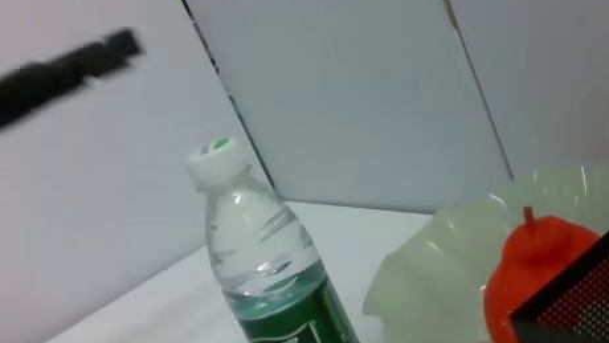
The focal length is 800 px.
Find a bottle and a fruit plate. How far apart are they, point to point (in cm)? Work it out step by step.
Bottle: at (266, 266), depth: about 45.3 cm
Fruit plate: at (425, 293), depth: about 52.1 cm
Difference across the image: about 9.4 cm
Depth difference = 52.1 - 45.3 = 6.8 cm
Total distance = sqrt(difference across the image^2 + depth difference^2) = sqrt(9.4^2 + 6.8^2) = 11.6 cm
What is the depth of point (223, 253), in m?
0.456
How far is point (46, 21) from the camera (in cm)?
80.6
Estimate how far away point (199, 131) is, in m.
0.909
